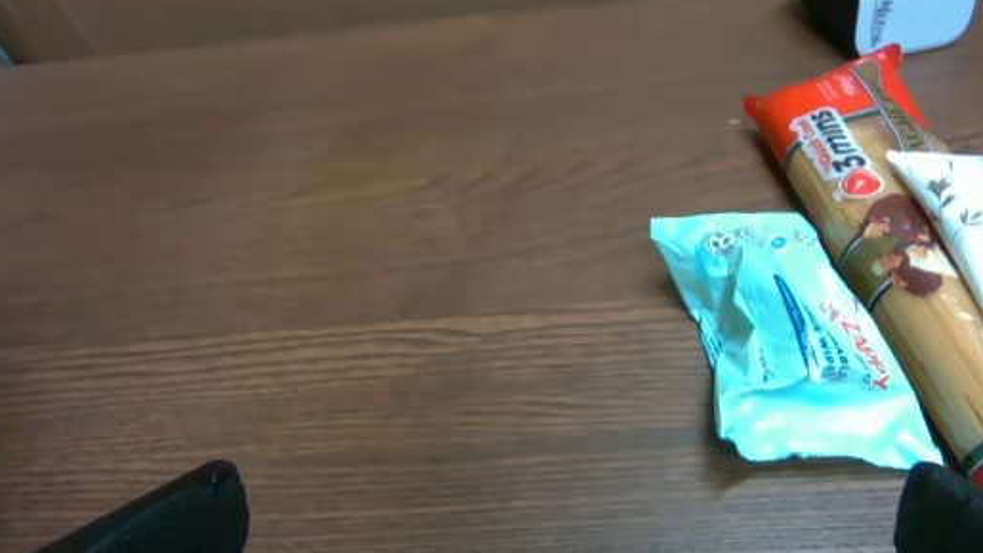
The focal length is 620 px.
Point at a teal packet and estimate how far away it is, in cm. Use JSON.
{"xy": [814, 391], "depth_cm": 23.5}
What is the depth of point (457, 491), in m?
0.246
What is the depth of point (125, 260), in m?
0.371
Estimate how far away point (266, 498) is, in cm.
25.1
